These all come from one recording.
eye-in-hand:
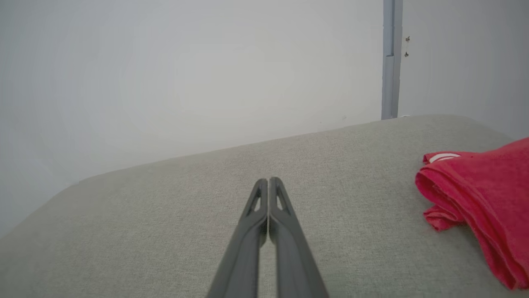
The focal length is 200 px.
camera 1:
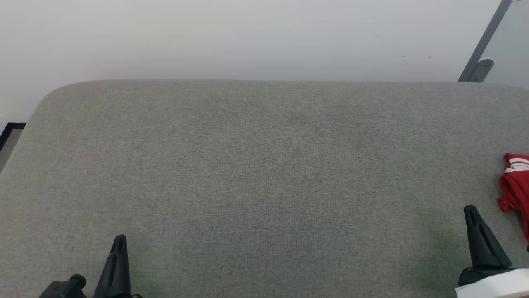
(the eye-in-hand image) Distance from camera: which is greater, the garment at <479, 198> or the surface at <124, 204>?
The surface at <124, 204> is further away.
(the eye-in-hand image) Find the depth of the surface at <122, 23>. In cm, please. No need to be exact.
51 centimetres.
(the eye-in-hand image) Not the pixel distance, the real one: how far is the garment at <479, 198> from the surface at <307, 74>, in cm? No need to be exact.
Straight line: 46 centimetres.
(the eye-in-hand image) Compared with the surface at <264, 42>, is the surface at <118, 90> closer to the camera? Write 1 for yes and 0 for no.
0
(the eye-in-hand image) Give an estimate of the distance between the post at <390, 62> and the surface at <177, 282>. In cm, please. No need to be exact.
69 centimetres or so.
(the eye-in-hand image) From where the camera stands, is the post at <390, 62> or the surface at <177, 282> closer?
Pretty sure it's the surface at <177, 282>.
